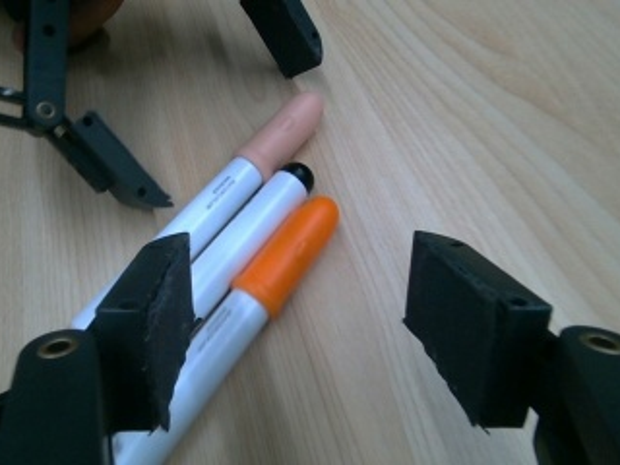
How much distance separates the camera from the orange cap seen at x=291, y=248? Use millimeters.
138mm

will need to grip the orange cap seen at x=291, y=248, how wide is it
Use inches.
0.6in

